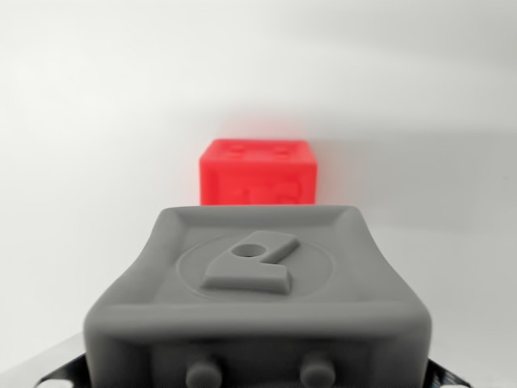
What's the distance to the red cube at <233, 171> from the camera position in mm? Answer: Approx. 187 mm.
